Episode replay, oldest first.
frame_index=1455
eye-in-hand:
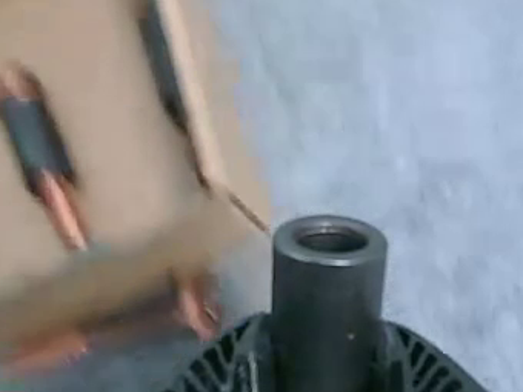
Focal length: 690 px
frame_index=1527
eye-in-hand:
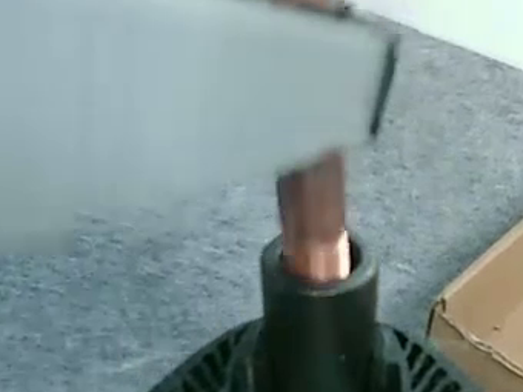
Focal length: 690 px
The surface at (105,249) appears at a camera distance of thirty-two centimetres.
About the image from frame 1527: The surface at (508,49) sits forty-nine centimetres from the camera.
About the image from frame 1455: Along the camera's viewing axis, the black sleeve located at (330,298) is eleven centimetres out.
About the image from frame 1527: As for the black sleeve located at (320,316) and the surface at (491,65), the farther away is the surface at (491,65).
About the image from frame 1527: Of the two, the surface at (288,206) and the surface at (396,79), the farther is the surface at (396,79).
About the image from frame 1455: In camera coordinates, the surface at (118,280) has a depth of twenty-two centimetres.
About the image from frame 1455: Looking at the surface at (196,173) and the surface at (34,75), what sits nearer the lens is the surface at (196,173).
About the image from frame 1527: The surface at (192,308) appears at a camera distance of twenty-nine centimetres.
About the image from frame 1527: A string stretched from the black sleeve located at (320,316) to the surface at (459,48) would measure forty-four centimetres.
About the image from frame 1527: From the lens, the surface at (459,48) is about fifty-one centimetres away.
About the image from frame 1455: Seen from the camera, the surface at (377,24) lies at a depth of twenty-five centimetres.
